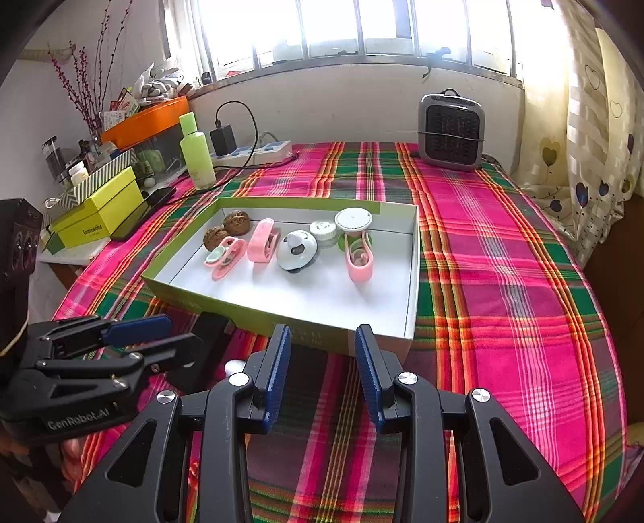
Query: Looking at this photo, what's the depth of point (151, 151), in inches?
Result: 19.3 in
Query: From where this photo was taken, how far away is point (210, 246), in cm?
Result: 25.1 cm
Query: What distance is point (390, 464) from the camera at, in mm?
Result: 106 mm
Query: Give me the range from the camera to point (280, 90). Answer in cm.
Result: 51.9 cm
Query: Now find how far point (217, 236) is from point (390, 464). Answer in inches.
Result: 10.1 in
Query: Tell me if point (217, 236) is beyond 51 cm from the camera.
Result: No
